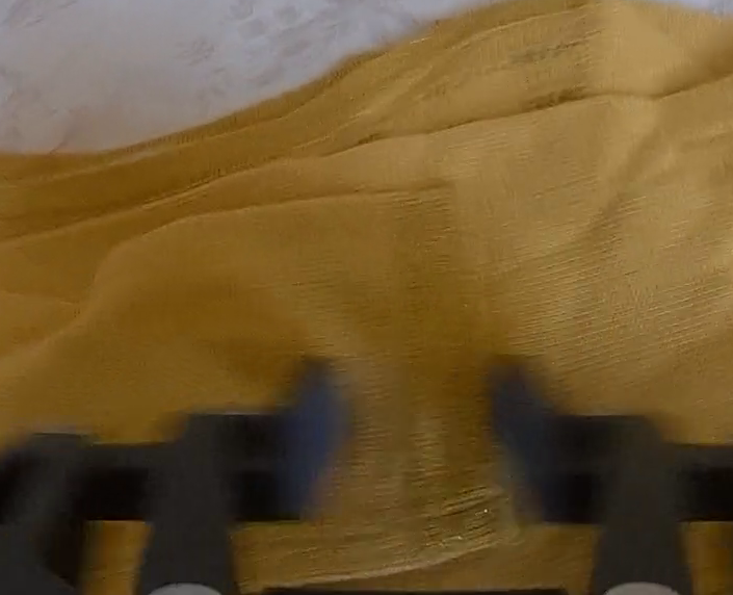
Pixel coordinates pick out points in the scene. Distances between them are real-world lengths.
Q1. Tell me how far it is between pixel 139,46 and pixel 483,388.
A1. Approximately 20 cm.

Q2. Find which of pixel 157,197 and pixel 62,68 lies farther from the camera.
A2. Pixel 62,68.

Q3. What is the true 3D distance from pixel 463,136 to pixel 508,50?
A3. Approximately 3 cm.

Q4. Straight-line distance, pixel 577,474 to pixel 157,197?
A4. Approximately 15 cm.

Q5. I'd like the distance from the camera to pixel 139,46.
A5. Approximately 27 cm.

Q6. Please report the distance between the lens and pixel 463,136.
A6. Approximately 18 cm.

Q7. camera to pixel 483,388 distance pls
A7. Approximately 14 cm.

